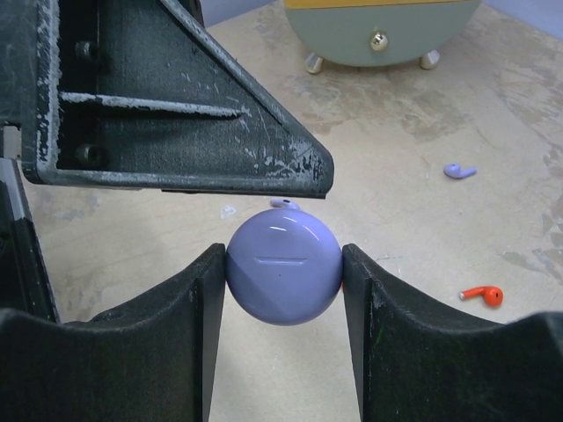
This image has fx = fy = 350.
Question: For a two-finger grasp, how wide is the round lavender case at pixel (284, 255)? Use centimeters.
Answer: 5 centimeters

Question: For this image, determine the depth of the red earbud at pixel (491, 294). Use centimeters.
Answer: 28 centimeters

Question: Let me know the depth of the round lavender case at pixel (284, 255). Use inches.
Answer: 5 inches

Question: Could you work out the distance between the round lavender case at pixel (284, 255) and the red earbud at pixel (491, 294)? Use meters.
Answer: 0.23 meters

